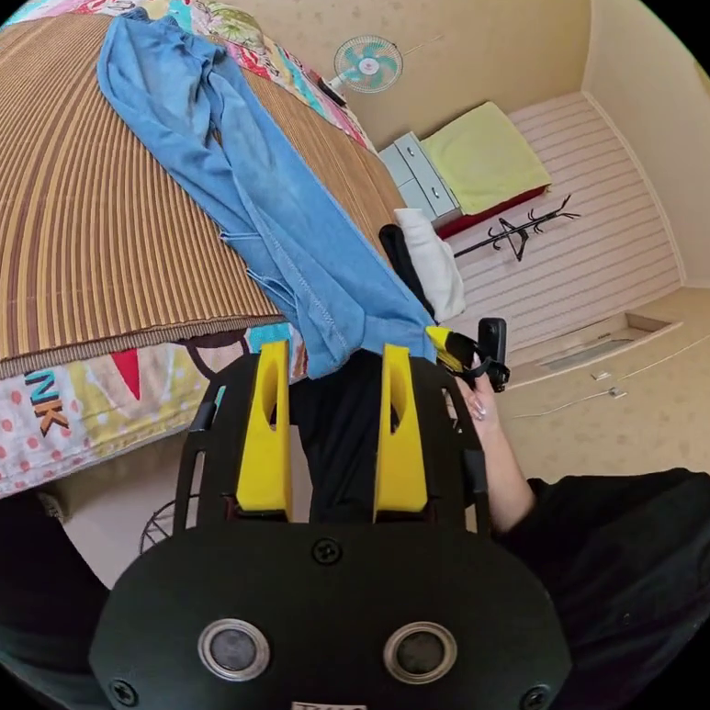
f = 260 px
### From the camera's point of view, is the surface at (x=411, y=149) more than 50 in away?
yes

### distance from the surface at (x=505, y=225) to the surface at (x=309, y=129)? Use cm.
255.2 cm

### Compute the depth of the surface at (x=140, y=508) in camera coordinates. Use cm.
59.2 cm

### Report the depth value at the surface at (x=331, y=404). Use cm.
56.5 cm

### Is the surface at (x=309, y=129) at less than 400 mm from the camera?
no

